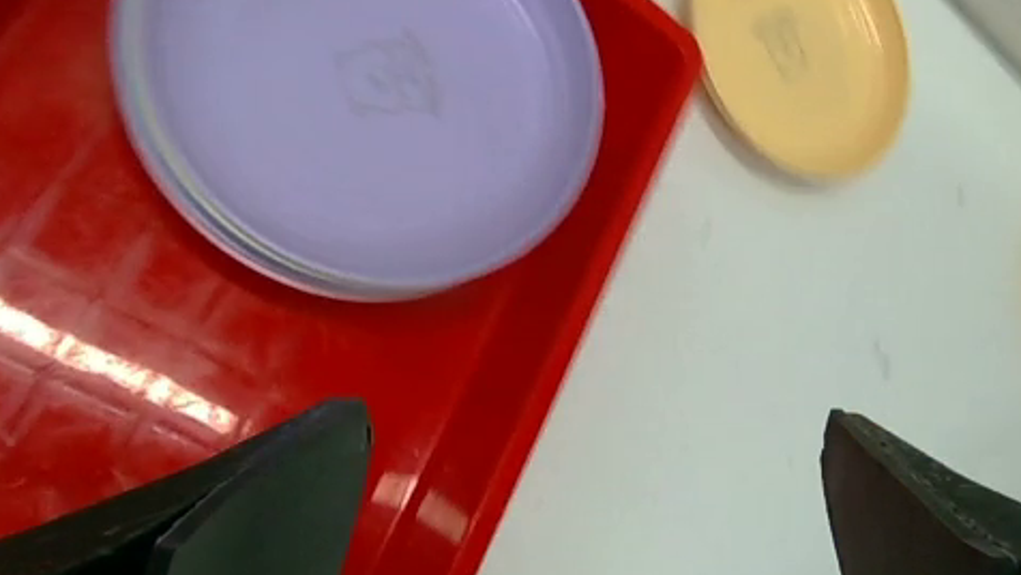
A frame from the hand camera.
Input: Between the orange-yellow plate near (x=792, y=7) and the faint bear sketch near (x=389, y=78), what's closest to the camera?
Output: the faint bear sketch
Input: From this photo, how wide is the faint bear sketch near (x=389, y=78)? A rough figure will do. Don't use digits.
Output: four centimetres
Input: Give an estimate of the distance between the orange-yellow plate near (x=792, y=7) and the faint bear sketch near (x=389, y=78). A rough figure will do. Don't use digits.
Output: thirty-two centimetres
